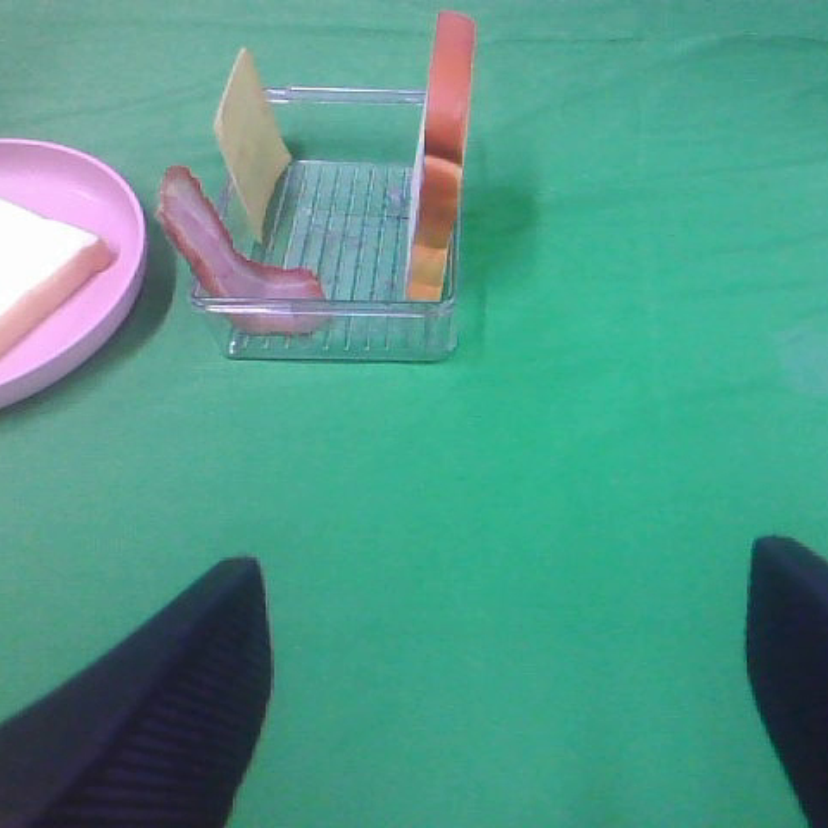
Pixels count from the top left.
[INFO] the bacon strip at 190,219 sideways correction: Left: 0.143 meters
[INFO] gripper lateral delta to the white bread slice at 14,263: Left: 0.251 meters
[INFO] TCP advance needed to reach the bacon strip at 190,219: 0.330 meters
